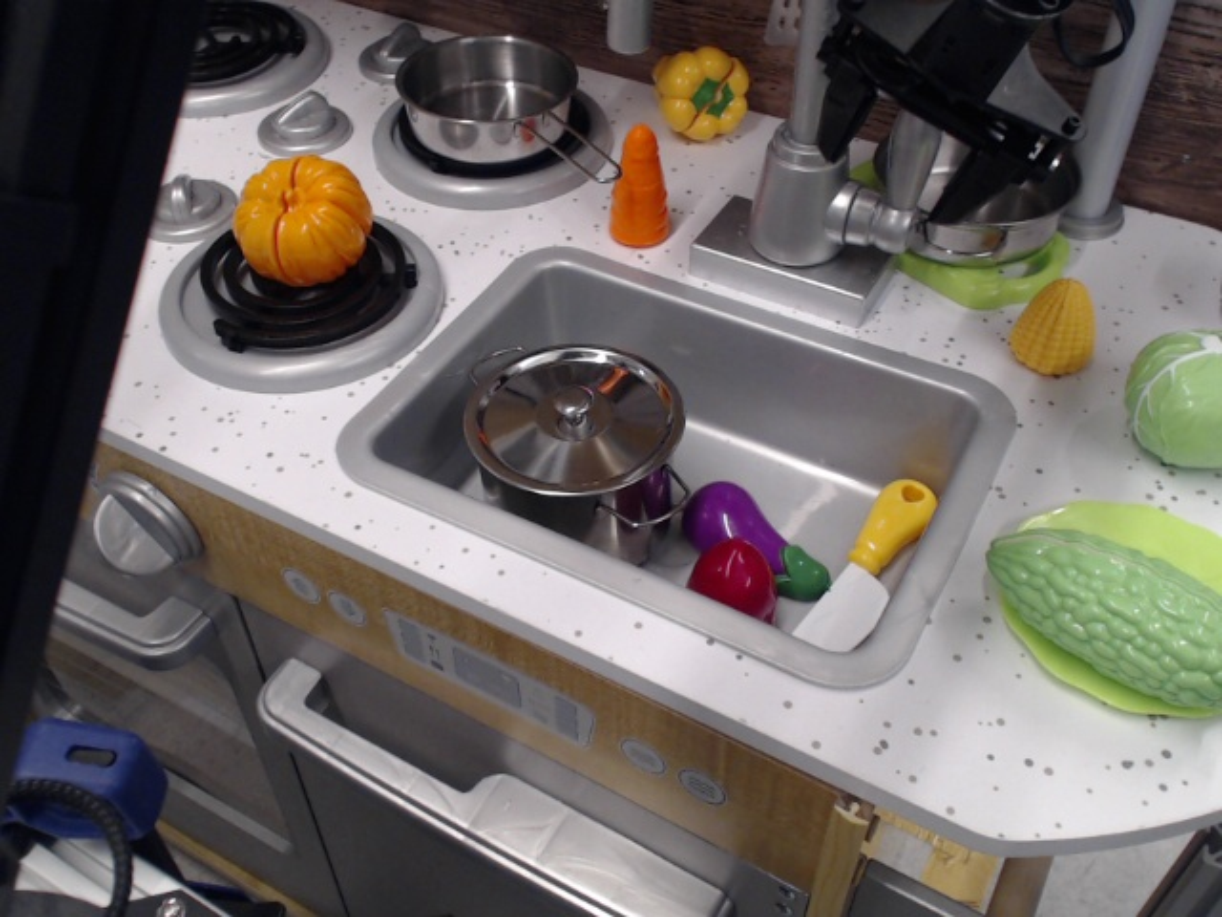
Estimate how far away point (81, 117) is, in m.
0.146
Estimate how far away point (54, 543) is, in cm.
17.5
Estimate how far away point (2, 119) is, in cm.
14.3
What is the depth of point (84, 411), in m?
0.168
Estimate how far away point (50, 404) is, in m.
0.163
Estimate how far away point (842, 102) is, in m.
0.464
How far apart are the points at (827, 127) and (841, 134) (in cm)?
0.6
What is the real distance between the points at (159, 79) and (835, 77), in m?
0.353
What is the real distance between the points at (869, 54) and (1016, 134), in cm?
6.4
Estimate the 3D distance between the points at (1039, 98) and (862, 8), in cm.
7.5
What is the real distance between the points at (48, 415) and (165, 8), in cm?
5.8
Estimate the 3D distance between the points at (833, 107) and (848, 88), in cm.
1.4
